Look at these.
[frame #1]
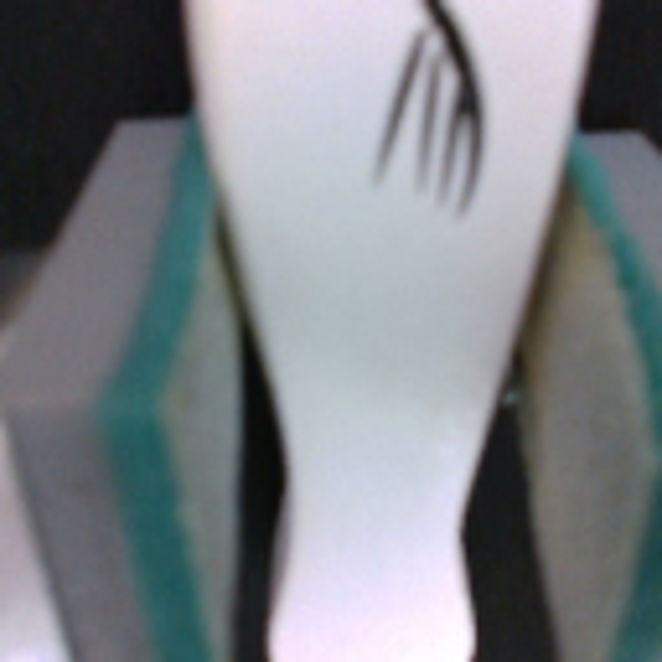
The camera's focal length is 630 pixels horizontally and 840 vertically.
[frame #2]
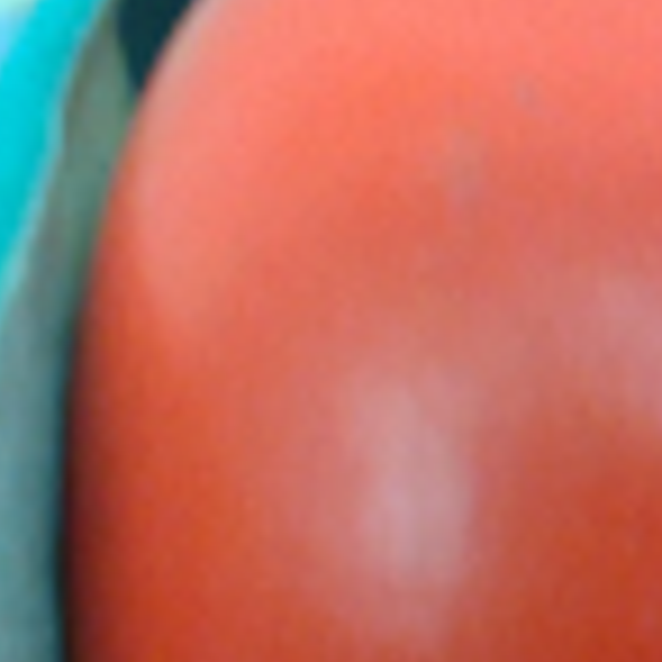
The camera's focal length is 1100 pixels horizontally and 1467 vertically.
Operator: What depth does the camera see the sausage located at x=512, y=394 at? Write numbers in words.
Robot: Five centimetres
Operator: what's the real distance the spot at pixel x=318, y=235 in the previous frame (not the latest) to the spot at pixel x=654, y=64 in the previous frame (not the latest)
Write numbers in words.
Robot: Four centimetres
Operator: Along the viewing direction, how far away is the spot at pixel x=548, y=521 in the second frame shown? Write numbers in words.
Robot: Five centimetres
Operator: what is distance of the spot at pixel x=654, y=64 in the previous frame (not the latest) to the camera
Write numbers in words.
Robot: Seven centimetres
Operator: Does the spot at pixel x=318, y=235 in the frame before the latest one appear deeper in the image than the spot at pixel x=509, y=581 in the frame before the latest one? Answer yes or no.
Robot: No
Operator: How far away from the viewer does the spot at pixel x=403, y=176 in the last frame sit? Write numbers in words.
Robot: Five centimetres
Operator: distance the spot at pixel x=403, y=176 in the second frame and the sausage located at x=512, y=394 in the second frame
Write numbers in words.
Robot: One centimetre
